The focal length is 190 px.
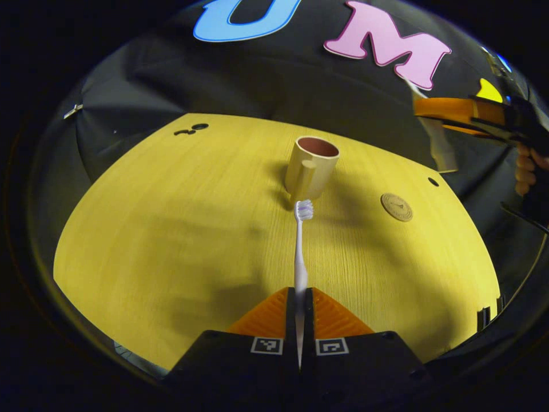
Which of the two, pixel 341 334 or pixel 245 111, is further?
pixel 245 111

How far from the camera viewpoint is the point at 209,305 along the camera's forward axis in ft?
0.57

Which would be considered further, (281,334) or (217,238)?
(217,238)

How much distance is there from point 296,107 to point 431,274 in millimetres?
610

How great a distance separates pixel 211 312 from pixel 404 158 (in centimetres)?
77.8

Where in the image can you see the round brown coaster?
(396, 207)

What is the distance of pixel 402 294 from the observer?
19.7 centimetres

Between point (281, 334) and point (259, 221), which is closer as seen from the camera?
point (281, 334)

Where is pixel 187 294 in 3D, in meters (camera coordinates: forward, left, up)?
(0.179, 0.109, -0.118)

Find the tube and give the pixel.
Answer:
(443, 153)

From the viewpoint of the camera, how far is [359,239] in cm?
27.2

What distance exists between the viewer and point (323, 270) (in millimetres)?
226

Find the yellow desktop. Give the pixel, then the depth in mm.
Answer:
(165, 217), 252 mm

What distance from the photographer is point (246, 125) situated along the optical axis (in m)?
0.53

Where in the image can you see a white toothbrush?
[300,252]

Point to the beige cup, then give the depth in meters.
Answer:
(312, 168), 0.234 meters

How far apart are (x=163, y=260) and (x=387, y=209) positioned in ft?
1.36

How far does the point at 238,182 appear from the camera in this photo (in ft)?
1.09

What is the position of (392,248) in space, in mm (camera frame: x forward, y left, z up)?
(263, -202, -85)

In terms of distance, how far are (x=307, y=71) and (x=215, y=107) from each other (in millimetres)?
333

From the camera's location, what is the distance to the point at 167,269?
0.644 ft

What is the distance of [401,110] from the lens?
387 millimetres
